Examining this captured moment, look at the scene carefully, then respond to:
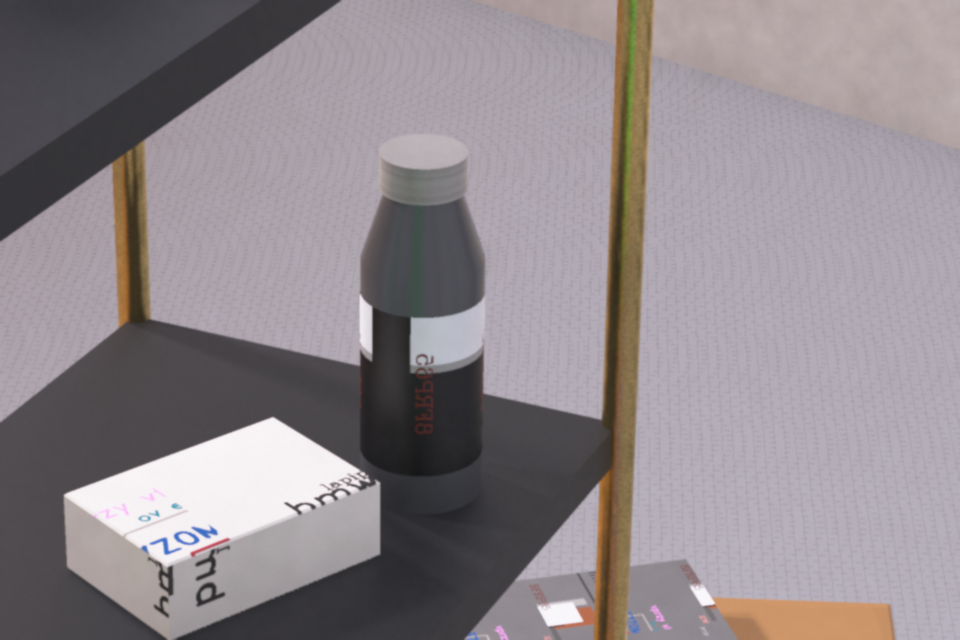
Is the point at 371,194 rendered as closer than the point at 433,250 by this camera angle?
No

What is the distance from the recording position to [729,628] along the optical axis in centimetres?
146.9

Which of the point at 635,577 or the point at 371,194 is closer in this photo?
the point at 635,577

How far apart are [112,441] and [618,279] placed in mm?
191

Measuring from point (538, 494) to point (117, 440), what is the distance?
15.5 cm

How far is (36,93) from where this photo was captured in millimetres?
749

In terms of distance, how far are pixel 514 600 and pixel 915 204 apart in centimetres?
229.6

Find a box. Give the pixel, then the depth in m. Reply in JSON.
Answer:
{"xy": [222, 527], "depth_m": 1.014}

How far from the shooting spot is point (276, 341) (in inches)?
132.42

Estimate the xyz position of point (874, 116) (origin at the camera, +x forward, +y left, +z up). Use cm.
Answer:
(393.0, -49.5, 25.5)

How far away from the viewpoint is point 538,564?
295.4cm

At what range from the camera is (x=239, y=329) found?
3388mm

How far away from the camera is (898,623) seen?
2.870 metres

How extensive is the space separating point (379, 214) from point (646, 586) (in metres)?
0.494

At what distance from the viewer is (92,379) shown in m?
1.169

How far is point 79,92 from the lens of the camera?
750 millimetres

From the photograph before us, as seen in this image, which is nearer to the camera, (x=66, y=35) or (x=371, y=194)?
(x=66, y=35)

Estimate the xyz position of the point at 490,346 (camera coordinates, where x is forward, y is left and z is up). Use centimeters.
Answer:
(336.1, -1.1, -2.8)
